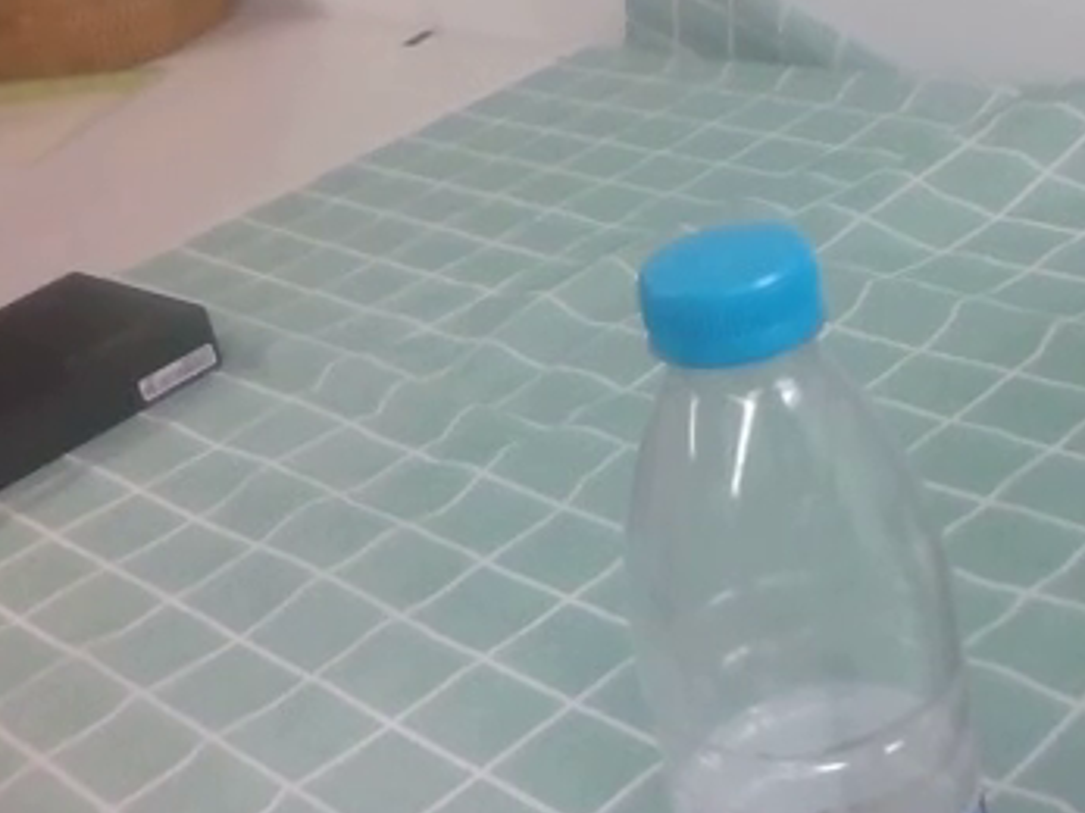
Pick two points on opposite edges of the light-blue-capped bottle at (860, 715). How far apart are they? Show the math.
True span ≈ 5.9 cm
Opposite edges: (672, 750), (965, 697)
Span in the image = √((965 − 672)² + (750 − 697)²) = 298 px
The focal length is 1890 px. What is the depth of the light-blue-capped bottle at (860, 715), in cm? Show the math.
Distance = focal length × true span / span in the image = 1890 × 5.9 / 298 = 37.4 cm
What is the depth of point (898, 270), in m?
0.871
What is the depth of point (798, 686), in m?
0.358
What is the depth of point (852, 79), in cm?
105.6
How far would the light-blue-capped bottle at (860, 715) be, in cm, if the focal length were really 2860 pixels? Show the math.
Distance = focal length × true span / span in the image = 2860 × 5.9 / 298 = 56.6 cm
